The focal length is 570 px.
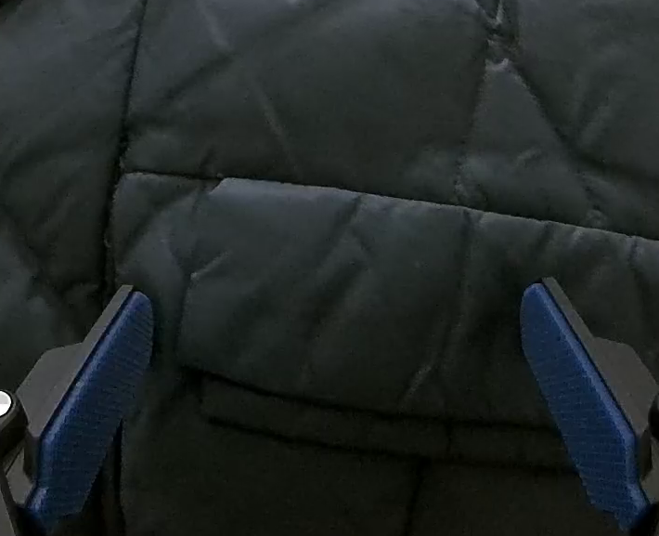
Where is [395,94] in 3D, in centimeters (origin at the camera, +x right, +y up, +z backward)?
(1.6, 4.1, -12.9)

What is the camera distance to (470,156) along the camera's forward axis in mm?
125

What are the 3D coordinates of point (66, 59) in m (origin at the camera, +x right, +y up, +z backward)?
(-0.073, 0.054, -0.136)

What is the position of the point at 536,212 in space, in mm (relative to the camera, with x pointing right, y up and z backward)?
(47, 11, -122)

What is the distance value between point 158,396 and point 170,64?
8.3 centimetres

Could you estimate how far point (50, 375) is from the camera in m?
0.086

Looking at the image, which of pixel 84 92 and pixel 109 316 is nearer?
pixel 109 316

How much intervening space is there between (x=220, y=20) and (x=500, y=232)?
0.088 metres

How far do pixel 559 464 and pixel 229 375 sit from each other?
0.080 meters

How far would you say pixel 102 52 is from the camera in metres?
0.137

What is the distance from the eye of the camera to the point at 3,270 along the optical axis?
13.0 cm

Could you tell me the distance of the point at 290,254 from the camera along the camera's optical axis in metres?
0.121

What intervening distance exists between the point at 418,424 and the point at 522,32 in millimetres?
101

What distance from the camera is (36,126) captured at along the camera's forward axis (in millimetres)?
133

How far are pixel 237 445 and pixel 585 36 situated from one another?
135mm

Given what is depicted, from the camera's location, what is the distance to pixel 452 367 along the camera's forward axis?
0.392 feet

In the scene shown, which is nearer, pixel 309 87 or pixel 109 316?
pixel 109 316

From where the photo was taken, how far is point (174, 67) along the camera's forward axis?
0.442 ft

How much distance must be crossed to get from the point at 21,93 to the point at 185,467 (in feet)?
0.350

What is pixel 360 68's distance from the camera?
0.426 feet
